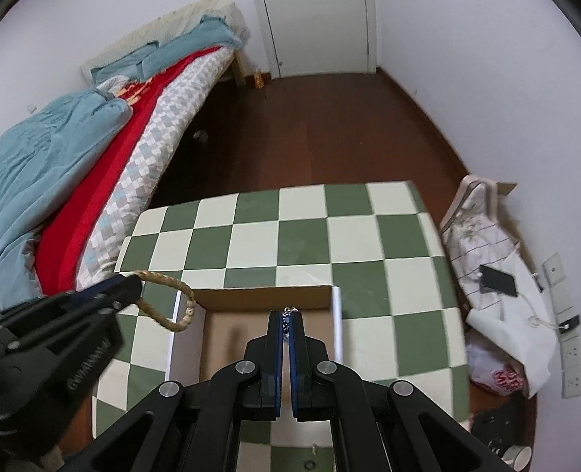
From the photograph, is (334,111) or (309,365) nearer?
(309,365)

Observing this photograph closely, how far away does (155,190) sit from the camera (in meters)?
0.588

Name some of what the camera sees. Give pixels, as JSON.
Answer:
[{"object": "cardboard box", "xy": [255, 331]}]

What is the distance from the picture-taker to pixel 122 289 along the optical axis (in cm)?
12.6

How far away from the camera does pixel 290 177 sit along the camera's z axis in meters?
1.085

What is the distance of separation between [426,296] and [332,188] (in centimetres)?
23.0

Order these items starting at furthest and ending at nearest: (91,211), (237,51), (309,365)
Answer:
(237,51) → (91,211) → (309,365)

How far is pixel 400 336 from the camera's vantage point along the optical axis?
263mm

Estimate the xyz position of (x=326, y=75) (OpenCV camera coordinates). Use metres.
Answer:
(0.320, -1.411, 1.800)

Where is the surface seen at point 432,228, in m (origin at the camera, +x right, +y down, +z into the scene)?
(0.224, -0.015, 0.342)

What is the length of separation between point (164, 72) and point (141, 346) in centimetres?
153.9

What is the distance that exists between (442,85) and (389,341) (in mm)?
1315

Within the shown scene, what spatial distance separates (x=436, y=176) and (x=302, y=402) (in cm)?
122.0

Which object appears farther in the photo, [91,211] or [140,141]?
[140,141]

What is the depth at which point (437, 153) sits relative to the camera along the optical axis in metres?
1.094

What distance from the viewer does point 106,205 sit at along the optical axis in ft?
1.512

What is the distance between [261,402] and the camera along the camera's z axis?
0.062 meters

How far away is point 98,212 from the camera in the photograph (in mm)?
438
